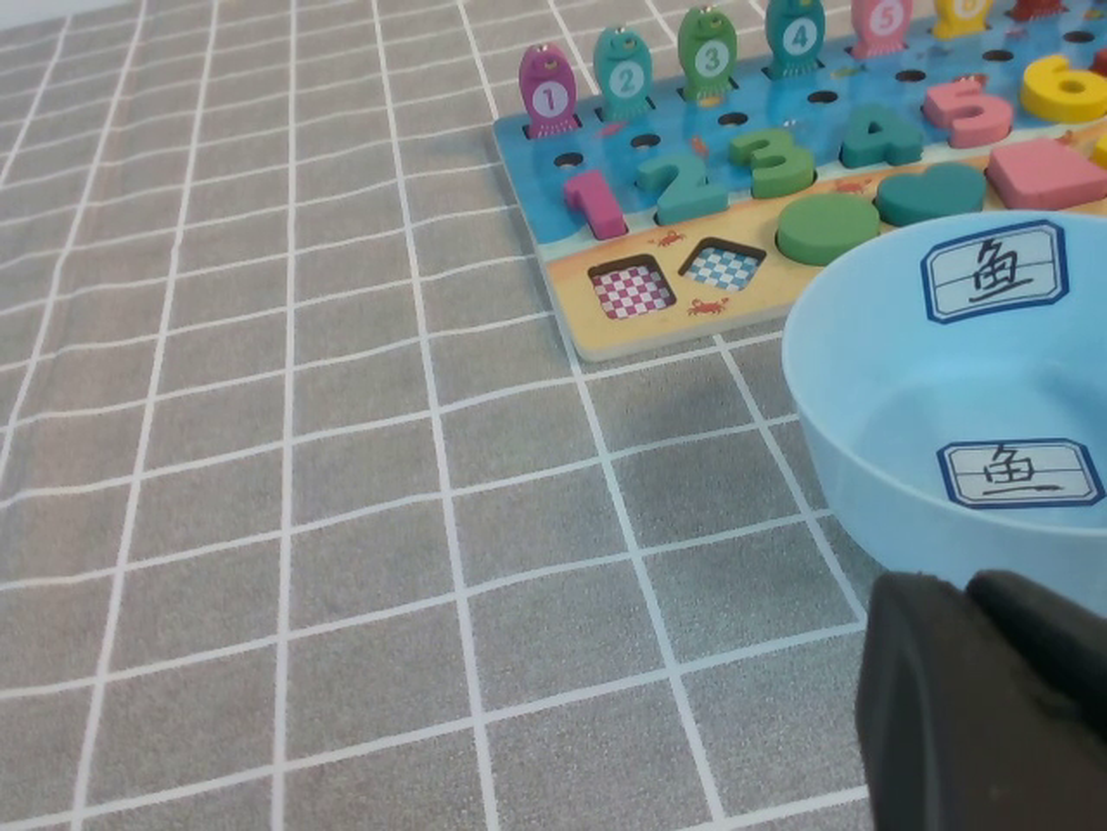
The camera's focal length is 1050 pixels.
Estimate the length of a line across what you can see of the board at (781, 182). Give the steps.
Physical size ≈ 22.4 cm
Endpoints: (535, 243), (1049, 118)
Apparent size = √((1049 - 535)² + (243 - 118)²) = 529 px
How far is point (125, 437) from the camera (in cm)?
39.4
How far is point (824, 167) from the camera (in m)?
0.449
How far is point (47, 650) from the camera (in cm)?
31.9
